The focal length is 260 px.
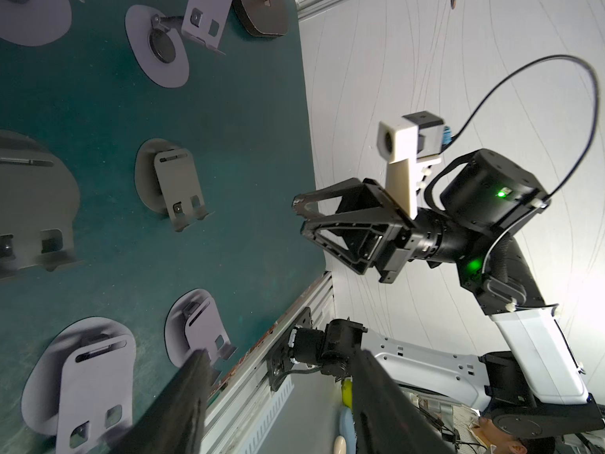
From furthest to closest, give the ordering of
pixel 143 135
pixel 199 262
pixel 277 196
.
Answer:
1. pixel 277 196
2. pixel 199 262
3. pixel 143 135

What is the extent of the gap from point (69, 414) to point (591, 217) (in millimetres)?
895

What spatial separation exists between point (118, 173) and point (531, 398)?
576mm

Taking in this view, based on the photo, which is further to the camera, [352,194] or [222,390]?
[222,390]

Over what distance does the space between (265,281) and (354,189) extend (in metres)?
0.274

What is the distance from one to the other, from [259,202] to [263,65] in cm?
26.2

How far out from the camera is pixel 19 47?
0.179 metres

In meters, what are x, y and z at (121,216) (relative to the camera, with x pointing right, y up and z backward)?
(-0.179, 0.010, -0.248)

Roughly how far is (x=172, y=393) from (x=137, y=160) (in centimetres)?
25.9

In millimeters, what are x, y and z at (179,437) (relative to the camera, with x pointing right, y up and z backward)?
(-31, -49, -66)

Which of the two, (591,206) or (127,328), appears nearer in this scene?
(127,328)

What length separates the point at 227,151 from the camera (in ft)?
1.320

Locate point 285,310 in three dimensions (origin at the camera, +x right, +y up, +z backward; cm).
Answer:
(-3.9, -16.1, -55.7)

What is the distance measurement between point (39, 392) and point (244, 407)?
28.9 cm

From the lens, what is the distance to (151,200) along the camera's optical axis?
0.278 metres

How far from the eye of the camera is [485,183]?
0.852ft

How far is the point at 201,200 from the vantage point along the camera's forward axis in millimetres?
326

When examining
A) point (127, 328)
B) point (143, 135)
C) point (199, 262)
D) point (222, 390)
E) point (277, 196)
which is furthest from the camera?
point (277, 196)

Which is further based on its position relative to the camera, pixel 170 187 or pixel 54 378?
pixel 170 187

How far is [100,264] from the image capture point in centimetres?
23.0

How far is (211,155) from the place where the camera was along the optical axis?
1.204 ft

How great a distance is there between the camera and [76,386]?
0.196 m

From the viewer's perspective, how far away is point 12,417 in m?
0.176
